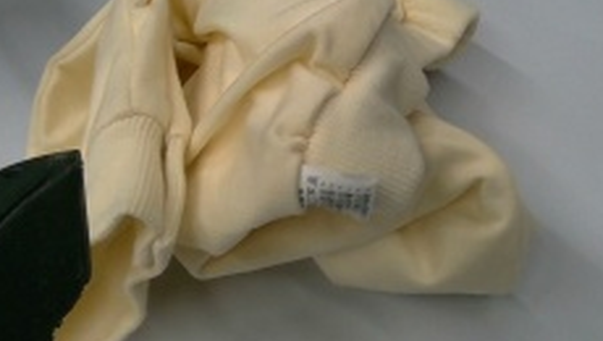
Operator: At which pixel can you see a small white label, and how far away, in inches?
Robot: <339, 192>, 5.4 inches
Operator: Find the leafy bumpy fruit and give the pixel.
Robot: I can't spot any leafy bumpy fruit.
